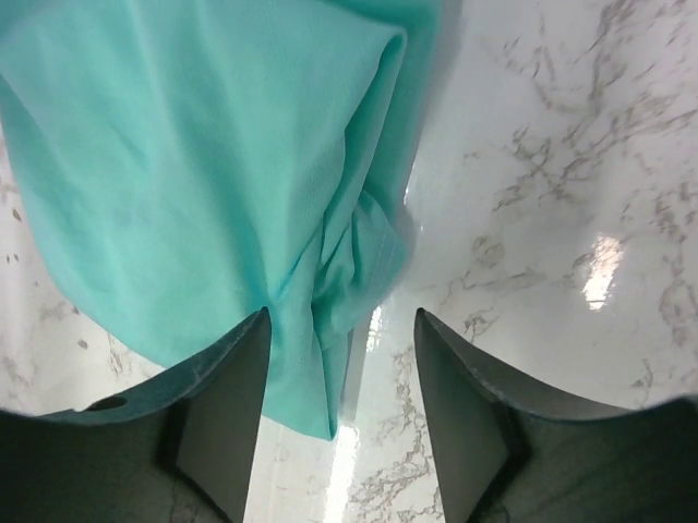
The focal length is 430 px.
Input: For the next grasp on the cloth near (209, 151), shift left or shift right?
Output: left
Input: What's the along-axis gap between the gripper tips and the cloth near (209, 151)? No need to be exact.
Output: around 0.06 m
